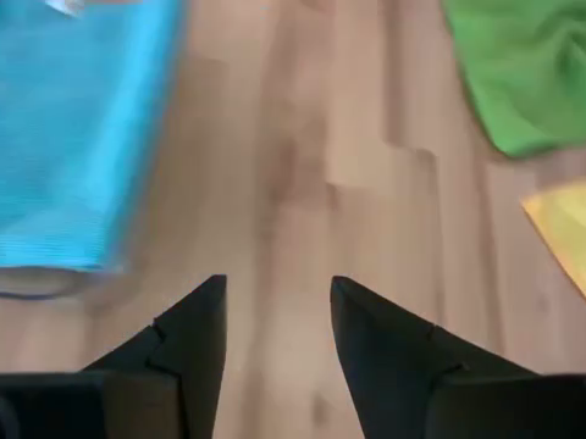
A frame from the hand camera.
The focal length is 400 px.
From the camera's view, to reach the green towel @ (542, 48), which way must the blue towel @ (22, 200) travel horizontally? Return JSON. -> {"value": "right"}
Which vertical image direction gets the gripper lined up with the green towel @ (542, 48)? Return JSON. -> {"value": "up"}
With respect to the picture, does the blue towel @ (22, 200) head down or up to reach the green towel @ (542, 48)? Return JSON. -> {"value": "up"}
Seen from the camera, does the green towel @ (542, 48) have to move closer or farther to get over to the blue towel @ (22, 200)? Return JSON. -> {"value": "closer"}
